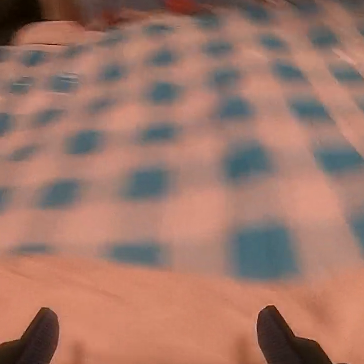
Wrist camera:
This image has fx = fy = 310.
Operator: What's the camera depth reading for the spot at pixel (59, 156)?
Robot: 417 mm
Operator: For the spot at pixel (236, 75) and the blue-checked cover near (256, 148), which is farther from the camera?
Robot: the spot at pixel (236, 75)
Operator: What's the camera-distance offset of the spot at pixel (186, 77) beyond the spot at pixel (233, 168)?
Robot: 197 mm
